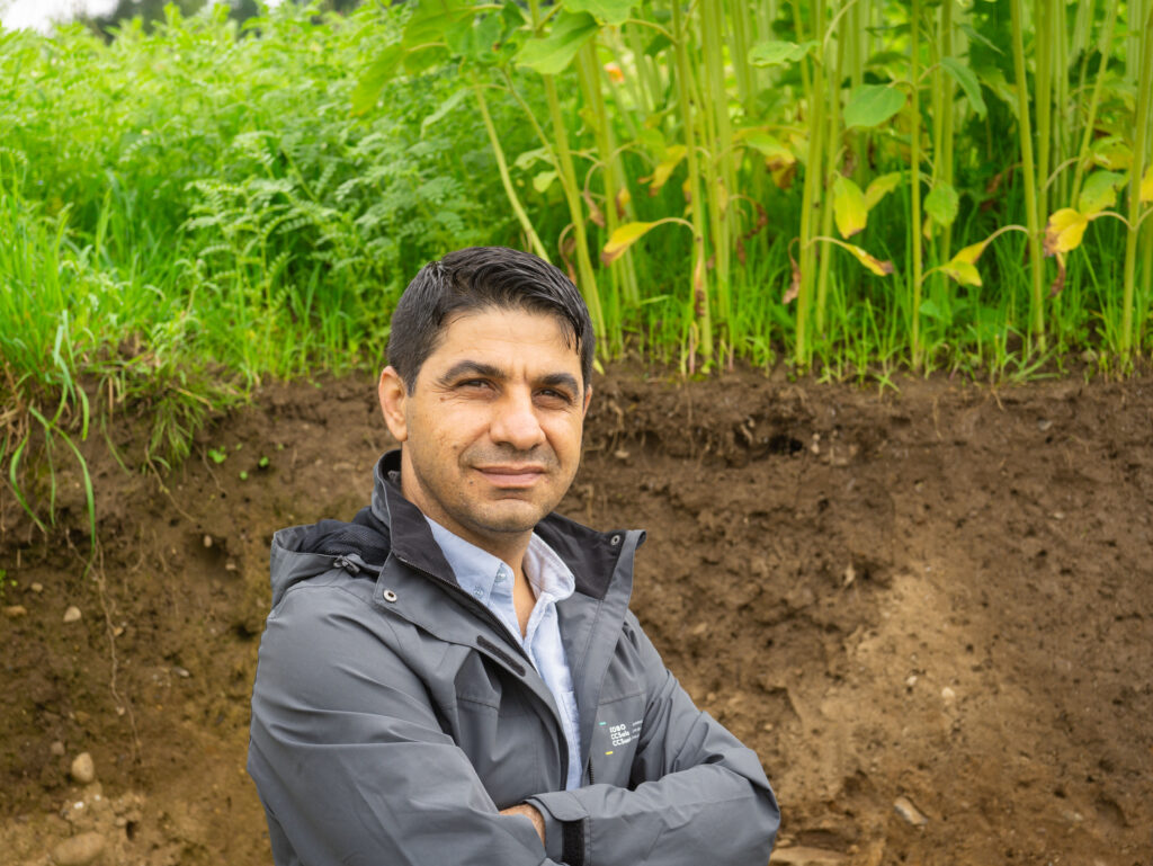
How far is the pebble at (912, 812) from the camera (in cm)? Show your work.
Edge pixels: (896, 798), (922, 826)
Physical size ≈ 10.9 cm
Size in the image = √((922 − 896)² + (826 − 798)²) = 38 px
Focal length ≈ 1050 px
Depth = focal length × physical size / size in the image = 1050 × 10.9 / 38 = 301.2 cm
